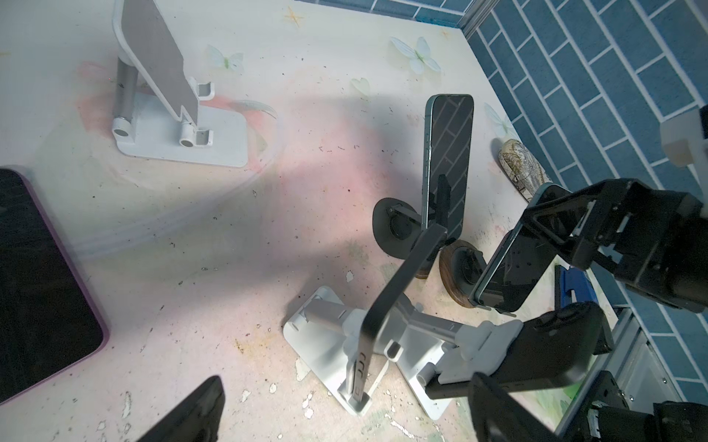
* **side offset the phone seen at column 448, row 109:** Right by 10.2 centimetres
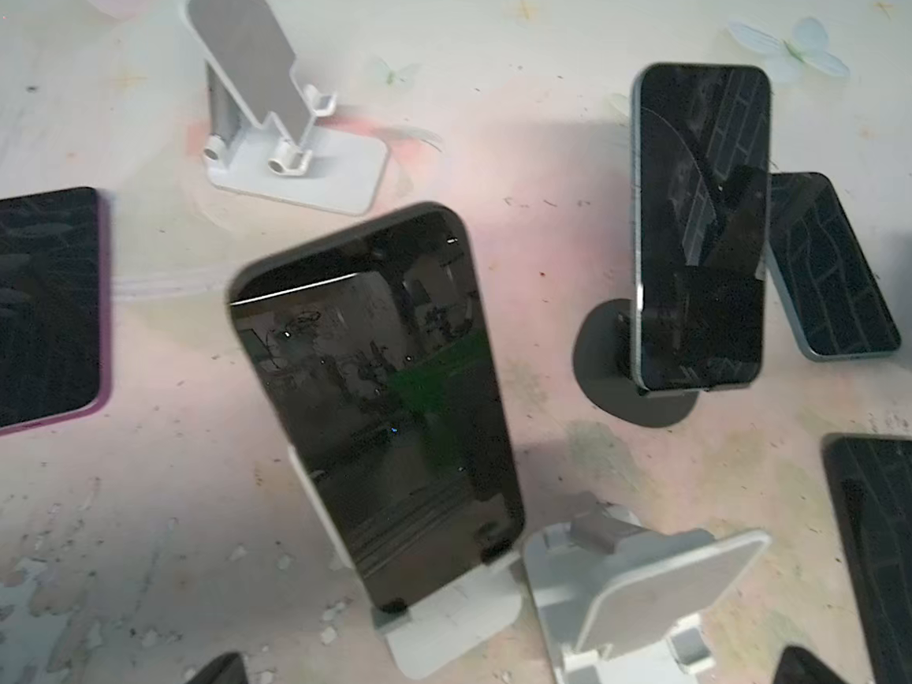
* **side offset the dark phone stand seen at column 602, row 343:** Right by 6.6 centimetres
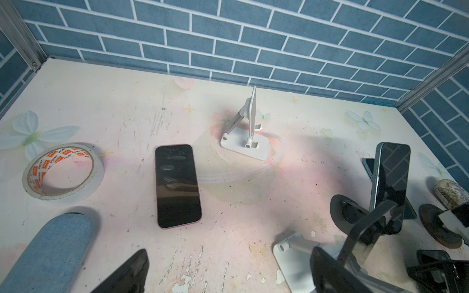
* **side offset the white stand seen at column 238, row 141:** Right by 2.8 centimetres
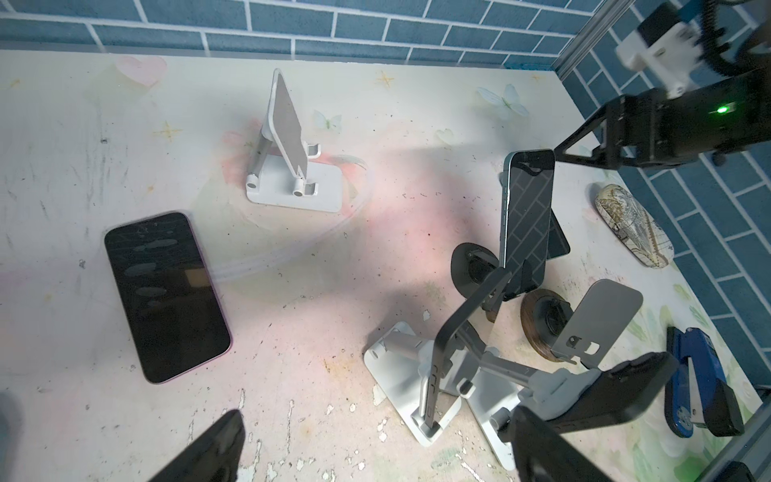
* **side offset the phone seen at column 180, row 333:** Left by 17.8 centimetres
